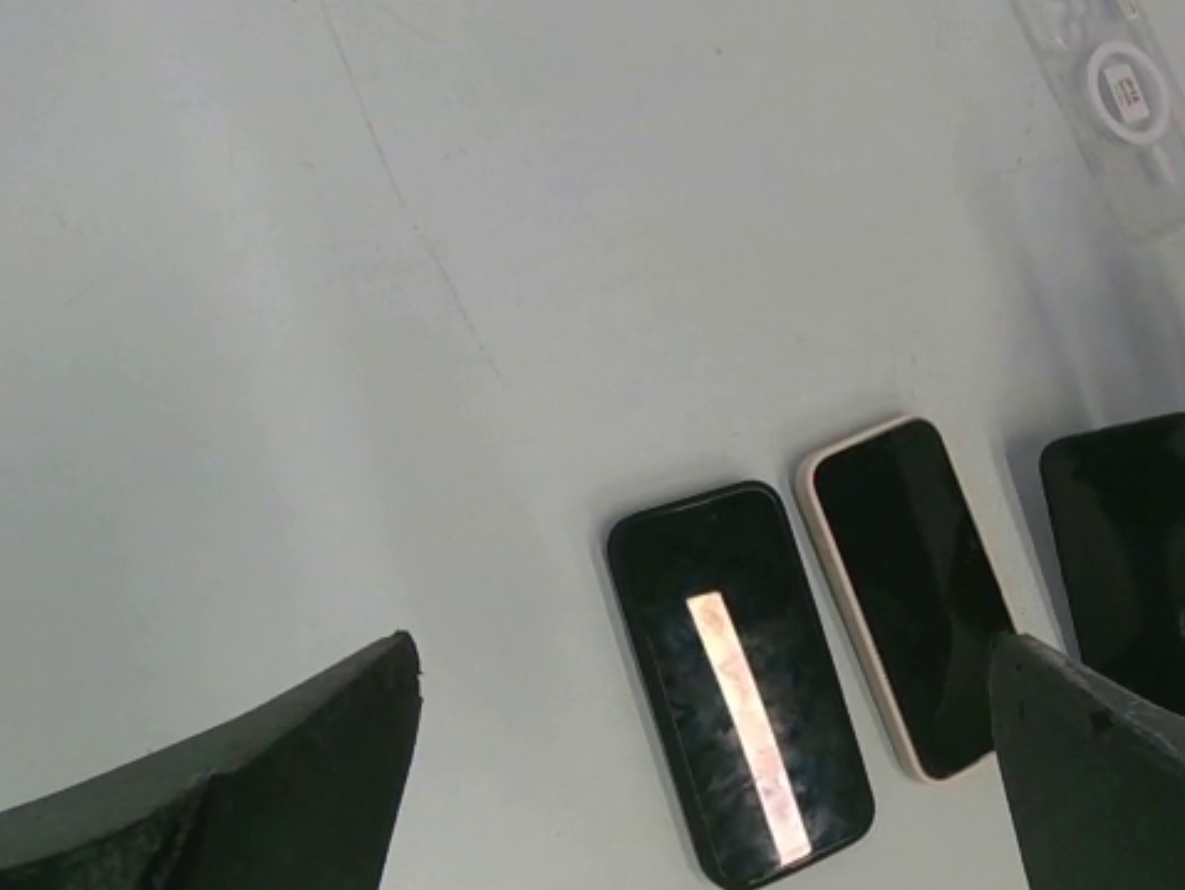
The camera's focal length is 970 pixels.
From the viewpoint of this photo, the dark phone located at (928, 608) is 41.1cm away.
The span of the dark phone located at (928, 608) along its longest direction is 14.6cm.
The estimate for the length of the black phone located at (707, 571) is 15.0cm.
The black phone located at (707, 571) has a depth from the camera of 37.6cm.
